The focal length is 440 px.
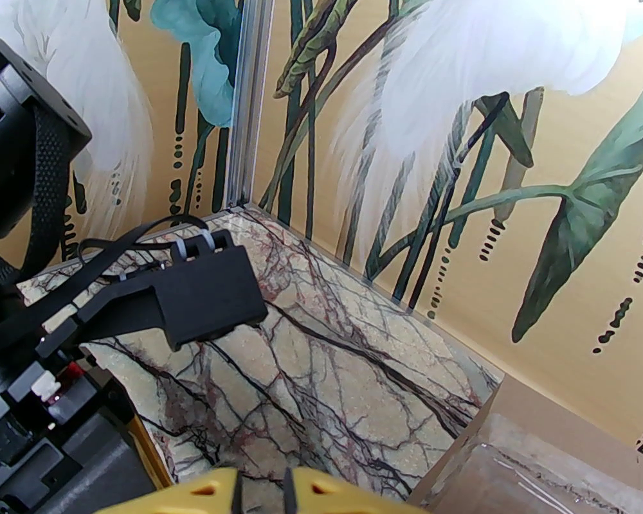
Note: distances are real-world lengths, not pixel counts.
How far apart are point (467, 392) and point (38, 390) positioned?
44.8 centimetres

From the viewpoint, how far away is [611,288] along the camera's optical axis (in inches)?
15.33

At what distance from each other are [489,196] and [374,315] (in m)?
0.206

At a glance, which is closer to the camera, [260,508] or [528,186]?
[260,508]

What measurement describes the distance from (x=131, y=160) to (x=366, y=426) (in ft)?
1.601

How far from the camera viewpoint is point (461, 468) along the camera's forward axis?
0.193 metres

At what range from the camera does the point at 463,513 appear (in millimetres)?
171

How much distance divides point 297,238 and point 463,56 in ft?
1.198

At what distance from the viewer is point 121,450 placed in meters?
0.116

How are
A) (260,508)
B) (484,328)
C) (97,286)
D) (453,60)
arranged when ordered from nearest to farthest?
(260,508)
(453,60)
(97,286)
(484,328)

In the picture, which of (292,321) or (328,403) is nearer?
(328,403)

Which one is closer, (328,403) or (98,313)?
(98,313)

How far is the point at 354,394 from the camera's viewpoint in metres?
0.435

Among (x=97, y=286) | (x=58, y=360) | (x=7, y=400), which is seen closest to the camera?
(x=7, y=400)

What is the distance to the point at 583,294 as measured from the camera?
416 mm

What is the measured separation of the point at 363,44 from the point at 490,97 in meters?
0.186

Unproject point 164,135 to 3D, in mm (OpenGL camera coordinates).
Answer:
(-235, 185, -608)

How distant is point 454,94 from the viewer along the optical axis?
17.95 inches

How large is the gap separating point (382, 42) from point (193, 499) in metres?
0.535

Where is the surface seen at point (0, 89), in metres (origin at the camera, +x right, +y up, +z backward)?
(-0.110, 0.058, -0.109)

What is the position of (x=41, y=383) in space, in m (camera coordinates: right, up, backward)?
(-0.088, -0.042, -0.112)

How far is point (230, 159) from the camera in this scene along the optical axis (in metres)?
0.722

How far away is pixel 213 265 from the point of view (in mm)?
164
